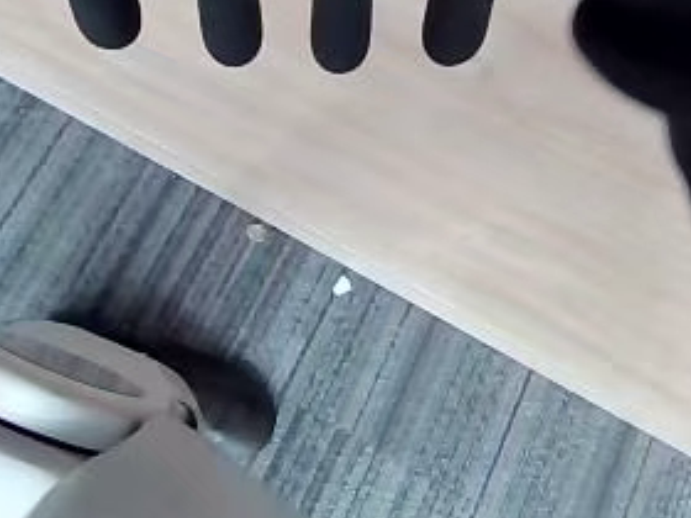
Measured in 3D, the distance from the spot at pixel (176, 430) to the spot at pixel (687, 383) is 461 mm.
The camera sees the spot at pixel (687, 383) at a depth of 601 mm.
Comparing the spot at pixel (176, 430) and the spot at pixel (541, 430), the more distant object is the spot at pixel (541, 430).
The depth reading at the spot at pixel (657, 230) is 610 mm.
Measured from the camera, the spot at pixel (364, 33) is 177 mm away.
